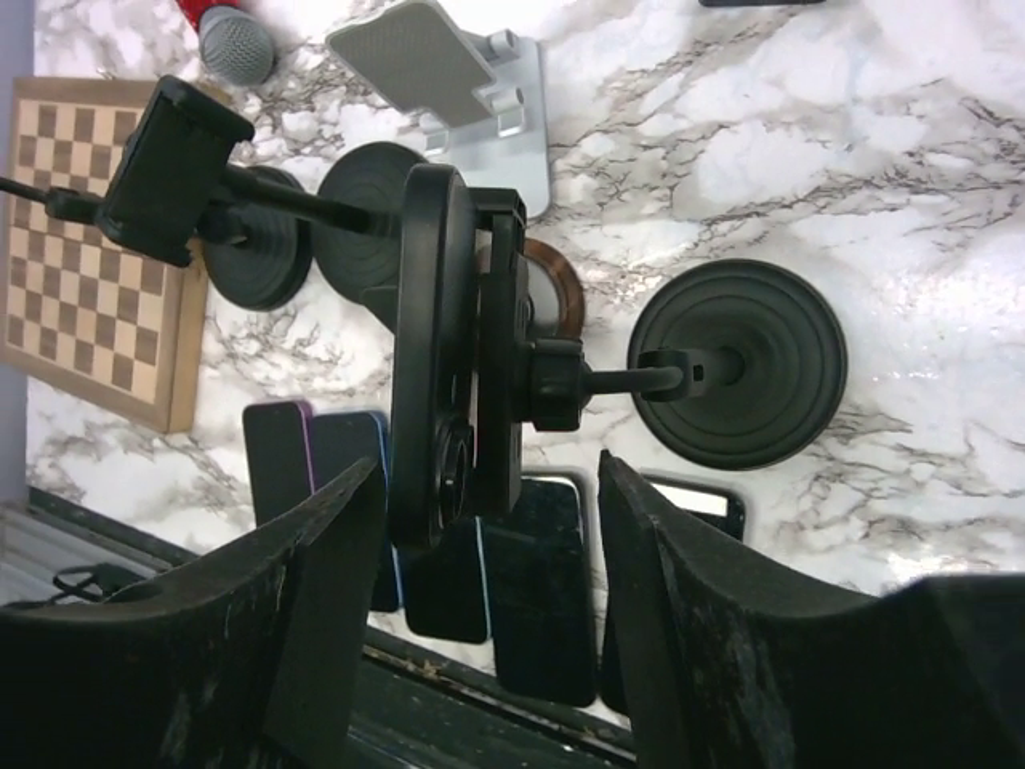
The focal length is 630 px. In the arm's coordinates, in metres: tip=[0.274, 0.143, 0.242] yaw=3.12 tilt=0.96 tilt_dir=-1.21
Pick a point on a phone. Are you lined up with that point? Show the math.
Phone: pixel (431, 343)
Where the gripper would land, going straight down: (694, 418)
Error right in the image ≈ -0.009 m
Error up in the image ≈ 0.030 m
Image right, in the arm's axes = (cos(yaw), sin(yaw)) = (cos(3.12), sin(3.12)) = (-1.000, 0.022)
Image up, in the arm's axes = (-sin(yaw), cos(yaw)) = (-0.022, -1.000)
Move = error right × image right + error up × image up = -0.009 × (-1.000, 0.022) + 0.030 × (-0.022, -1.000) = (0.008, -0.030) m
New position = tip + move = (0.274, 0.143) + (0.008, -0.030) = (0.282, 0.113) m
Length of the move = √(0.008² + (-0.030)²) = 0.031 m
Lined up (within 0.02 m)? 0.031 ≥ 0.02, so no
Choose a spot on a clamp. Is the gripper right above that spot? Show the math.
Clamp: pixel (508, 337)
Where the gripper would land, going straight down: (694, 418)
Error right in the image ≈ -0.010 m
Error up in the image ≈ 0.034 m
Image right, in the arm's axes = (cos(yaw), sin(yaw)) = (cos(3.12), sin(3.12)) = (-1.000, 0.022)
Image up, in the arm's axes = (-sin(yaw), cos(yaw)) = (-0.022, -1.000)
Move = error right × image right + error up × image up = -0.010 × (-1.000, 0.022) + 0.034 × (-0.022, -1.000) = (0.009, -0.034) m
New position = tip + move = (0.274, 0.143) + (0.009, -0.034) = (0.283, 0.109) m
Length of the move = √(0.009² + (-0.034)²) = 0.035 m
Lined up (within 0.02 m)? 0.035 ≥ 0.02, so no
